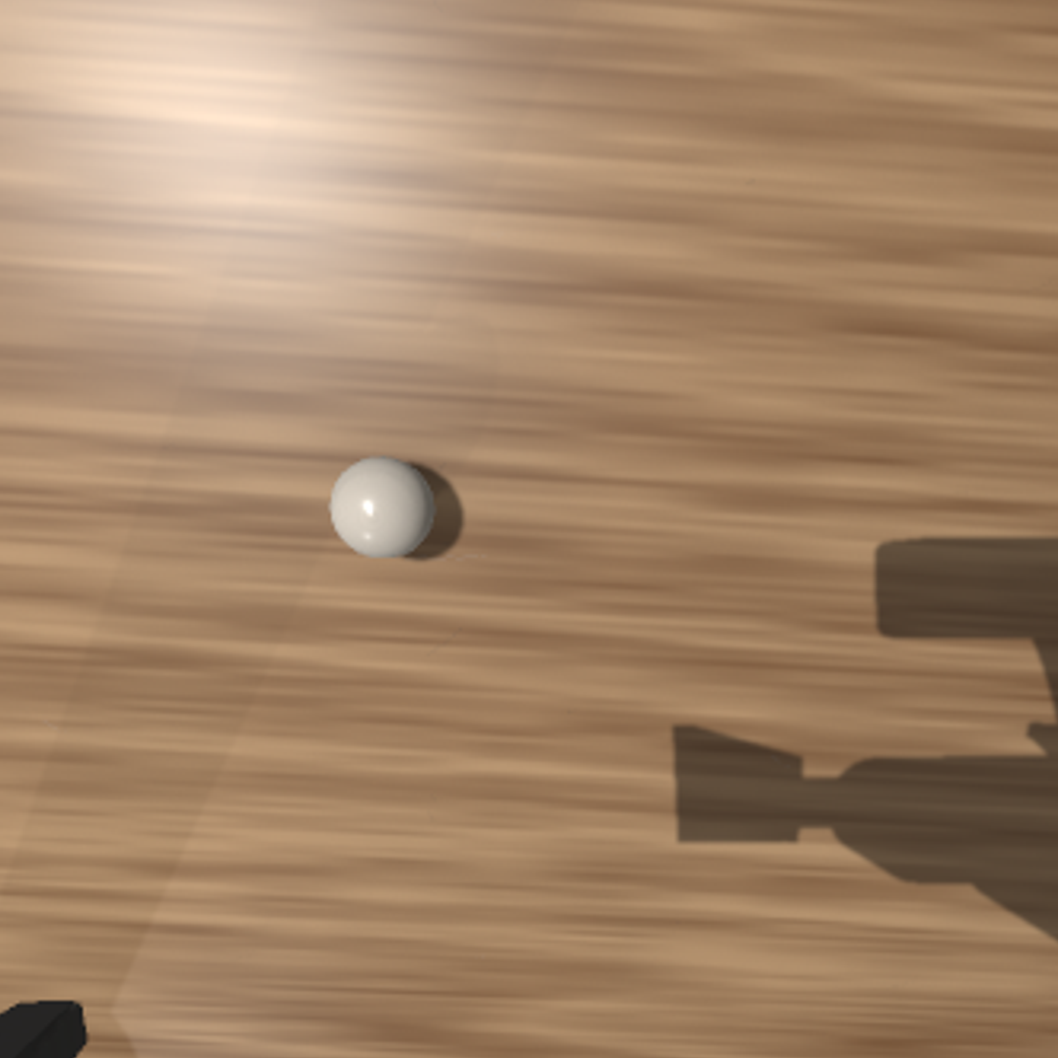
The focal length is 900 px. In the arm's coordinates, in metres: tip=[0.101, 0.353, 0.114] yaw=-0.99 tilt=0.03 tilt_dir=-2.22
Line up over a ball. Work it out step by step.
Ball: pixel (384, 508)
Spot straight below the gripper: (590, 554)
Gap right in the image ≈ -0.052 m
Gap up in the image ≈ 0.019 m
Image right, in the arm's axes = (cos(yaw), sin(yaw)) = (cos(-0.99), sin(-0.99)) = (0.549, -0.836)
Image up, in the arm's axes = (-sin(yaw), cos(yaw)) = (0.836, 0.549)
Move = gap right × image right + gap up × image up = -0.052 × (0.549, -0.836) + 0.019 × (0.836, 0.549) = (-0.013, 0.054) m
New position = tip + move = (0.101, 0.353) + (-0.013, 0.054) = (0.088, 0.407) m
Length of the move = √((-0.013)² + 0.054²) = 0.056 m
Lined up to begin with (within 0.02 m)? 0.056 ≥ 0.02, so no
